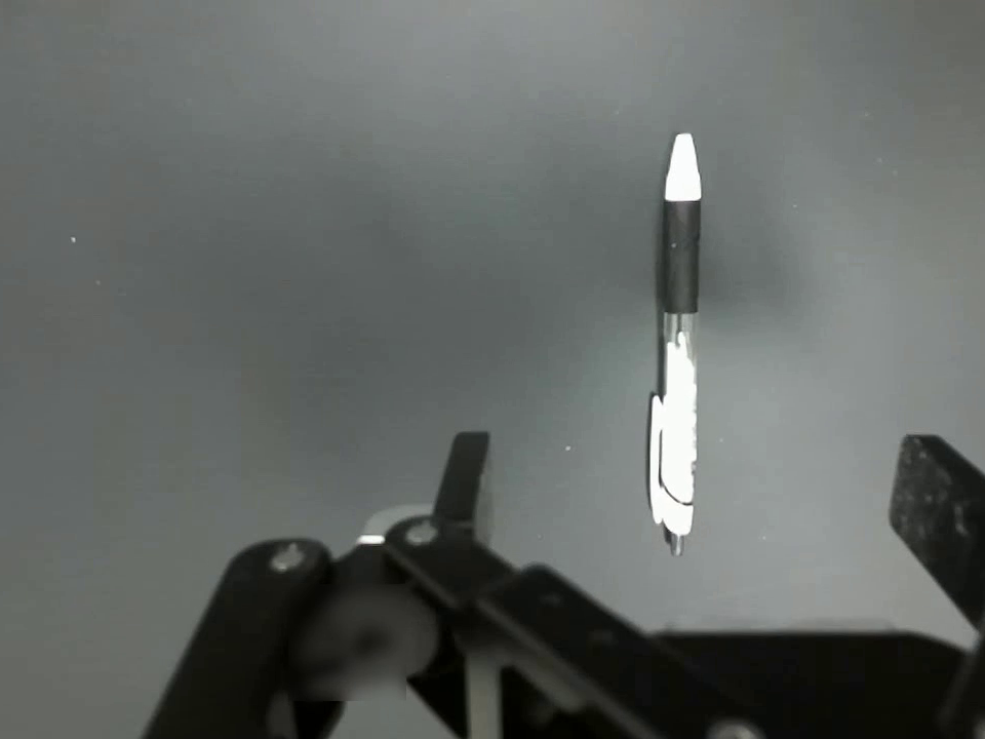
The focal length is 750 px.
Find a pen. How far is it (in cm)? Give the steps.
Location: (673, 403)
Edge pixels: (670, 550), (678, 135)
Apparent size = √((678 - 670)² + (550 - 135)²) = 415 px
True size ≈ 14.0 cm
Depth = focal length × true size / apparent size = 750 × 14.0 / 415 = 25.3 cm
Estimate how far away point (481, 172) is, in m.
0.23
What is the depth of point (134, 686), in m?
0.29
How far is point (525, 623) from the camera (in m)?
0.09
